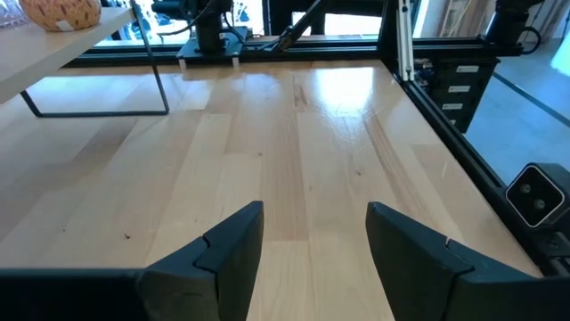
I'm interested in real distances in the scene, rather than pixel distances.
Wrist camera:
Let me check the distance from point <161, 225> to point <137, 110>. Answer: Approx. 25.2 centimetres
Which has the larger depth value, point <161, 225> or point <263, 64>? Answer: Point <263, 64>
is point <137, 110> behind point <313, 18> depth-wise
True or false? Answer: False
